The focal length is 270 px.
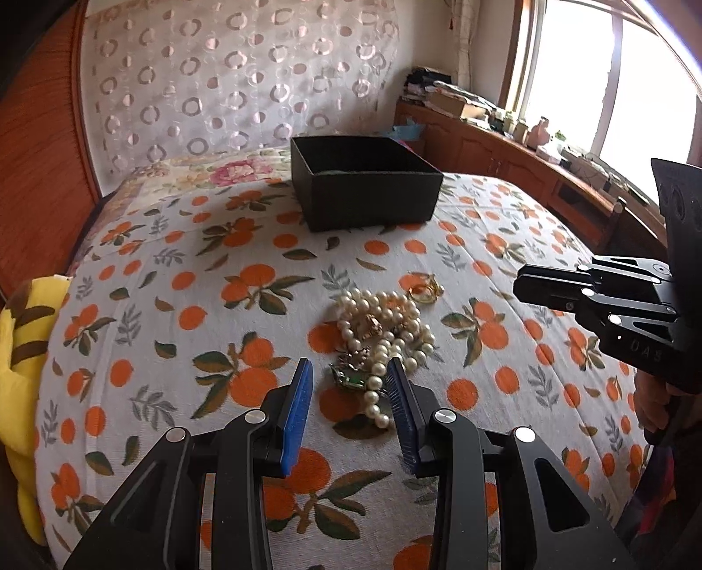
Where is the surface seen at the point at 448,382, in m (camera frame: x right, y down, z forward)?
(0.059, 0.051, 0.150)

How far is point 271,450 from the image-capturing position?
6.7cm

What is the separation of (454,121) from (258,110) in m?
1.362

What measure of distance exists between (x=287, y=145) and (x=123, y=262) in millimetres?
2007

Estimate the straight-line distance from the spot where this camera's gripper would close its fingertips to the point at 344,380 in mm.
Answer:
15

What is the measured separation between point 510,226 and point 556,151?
1.388 metres

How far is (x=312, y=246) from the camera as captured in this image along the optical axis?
8.79 inches

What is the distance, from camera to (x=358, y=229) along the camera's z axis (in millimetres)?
246

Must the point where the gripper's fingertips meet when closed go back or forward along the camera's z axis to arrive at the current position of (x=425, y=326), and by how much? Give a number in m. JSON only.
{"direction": "forward", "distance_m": 0.038}

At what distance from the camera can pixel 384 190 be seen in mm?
221

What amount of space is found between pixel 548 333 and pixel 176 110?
2.184 metres

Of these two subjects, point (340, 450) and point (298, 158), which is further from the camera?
point (298, 158)

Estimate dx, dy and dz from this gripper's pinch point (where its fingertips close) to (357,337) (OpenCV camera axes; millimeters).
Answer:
(5, -11, 33)

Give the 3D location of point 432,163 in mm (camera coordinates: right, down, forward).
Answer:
(590, -970, 1708)

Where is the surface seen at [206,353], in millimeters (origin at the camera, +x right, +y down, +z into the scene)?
(-88, 34, 147)

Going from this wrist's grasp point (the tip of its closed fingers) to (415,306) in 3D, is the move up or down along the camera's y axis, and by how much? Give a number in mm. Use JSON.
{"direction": "up", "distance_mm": 30}

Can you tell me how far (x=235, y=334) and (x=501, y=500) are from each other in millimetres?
162

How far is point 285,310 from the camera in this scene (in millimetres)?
176

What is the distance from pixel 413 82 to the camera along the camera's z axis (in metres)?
1.615

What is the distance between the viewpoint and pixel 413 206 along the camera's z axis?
0.804ft

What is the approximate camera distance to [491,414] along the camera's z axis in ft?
0.448

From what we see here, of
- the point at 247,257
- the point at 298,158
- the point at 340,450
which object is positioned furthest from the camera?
the point at 298,158

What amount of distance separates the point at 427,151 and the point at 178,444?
6.868ft

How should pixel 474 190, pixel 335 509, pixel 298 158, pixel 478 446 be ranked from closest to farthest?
1. pixel 478 446
2. pixel 335 509
3. pixel 298 158
4. pixel 474 190

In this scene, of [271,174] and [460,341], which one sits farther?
[271,174]

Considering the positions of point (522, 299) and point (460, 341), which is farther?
point (460, 341)

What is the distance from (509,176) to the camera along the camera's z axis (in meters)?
1.190
